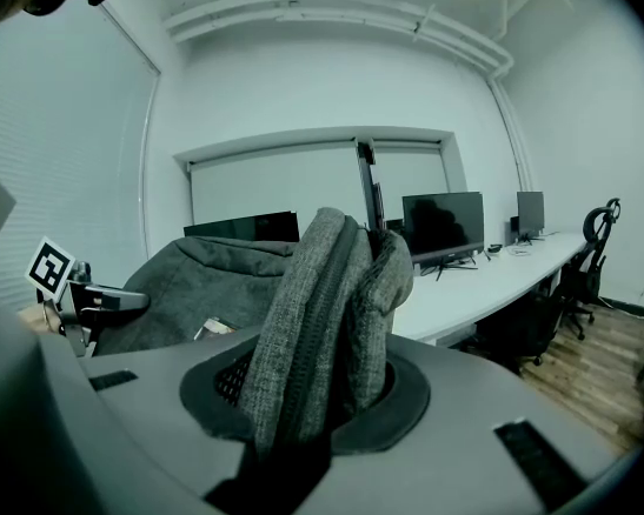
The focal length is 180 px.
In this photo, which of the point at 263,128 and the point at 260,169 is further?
the point at 260,169

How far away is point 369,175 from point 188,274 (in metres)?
1.32

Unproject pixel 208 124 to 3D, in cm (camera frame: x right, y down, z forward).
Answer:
(-75.6, -89.0, 86.5)

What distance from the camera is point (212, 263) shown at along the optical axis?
0.28 m

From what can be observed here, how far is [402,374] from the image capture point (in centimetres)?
5.9

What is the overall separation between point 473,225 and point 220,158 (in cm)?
174.9

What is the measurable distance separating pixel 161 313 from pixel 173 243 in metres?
0.14

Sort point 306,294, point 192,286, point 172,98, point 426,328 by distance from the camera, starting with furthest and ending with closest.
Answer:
point 172,98, point 426,328, point 192,286, point 306,294

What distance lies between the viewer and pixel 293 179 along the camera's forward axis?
1.13m

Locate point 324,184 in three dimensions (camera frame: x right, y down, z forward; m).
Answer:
(0.021, -0.505, 1.160)

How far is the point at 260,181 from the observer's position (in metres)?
1.11

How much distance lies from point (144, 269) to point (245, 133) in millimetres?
1074

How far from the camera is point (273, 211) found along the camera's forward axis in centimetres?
114.5

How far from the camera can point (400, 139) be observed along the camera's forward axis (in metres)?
1.19

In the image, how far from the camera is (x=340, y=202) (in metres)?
1.19

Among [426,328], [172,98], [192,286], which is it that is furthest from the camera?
[172,98]

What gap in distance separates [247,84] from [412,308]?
1.68 metres

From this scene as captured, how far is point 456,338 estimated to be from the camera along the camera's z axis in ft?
4.15

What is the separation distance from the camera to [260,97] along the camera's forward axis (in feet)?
2.89

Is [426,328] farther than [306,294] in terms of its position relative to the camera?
Yes

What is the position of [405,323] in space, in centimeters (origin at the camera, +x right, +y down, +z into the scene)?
(29.0, 23.4, 58.4)

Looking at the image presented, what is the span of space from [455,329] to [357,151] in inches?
47.92

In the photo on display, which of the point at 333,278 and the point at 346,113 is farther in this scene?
the point at 346,113
